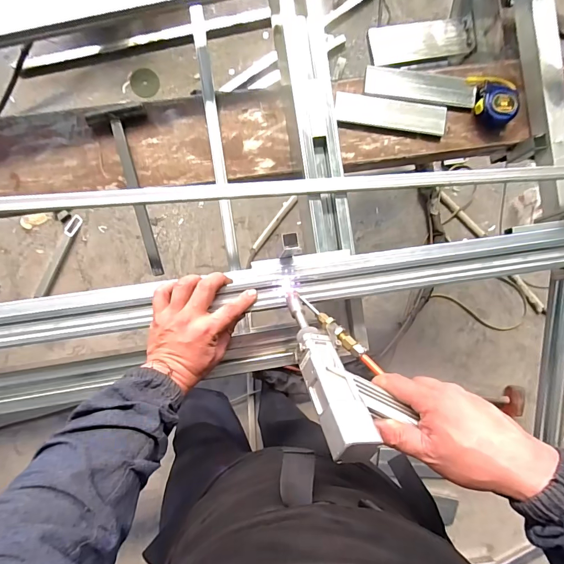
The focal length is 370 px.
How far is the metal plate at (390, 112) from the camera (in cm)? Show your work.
Endpoints: (334, 106), (446, 123)
Real size ≈ 19.9 cm
Size in the image = √((446 - 334)² + (123 - 106)²) = 113 px
Depth = focal length × real size / size in the image = 370 × 19.9 / 113 = 65.2 cm
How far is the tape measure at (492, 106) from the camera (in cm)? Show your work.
Endpoints: (492, 76), (492, 130)
Real size ≈ 9.5 cm
Size in the image = 130 - 76 = 54 px
Depth = focal length × real size / size in the image = 370 × 9.5 / 54 = 65.1 cm
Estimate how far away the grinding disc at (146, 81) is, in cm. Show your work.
Endpoints: (144, 67), (144, 98)
Real size ≈ 10.6 cm
Size in the image = 98 - 67 = 31 px
Depth = focal length × real size / size in the image = 370 × 10.6 / 31 = 126.5 cm
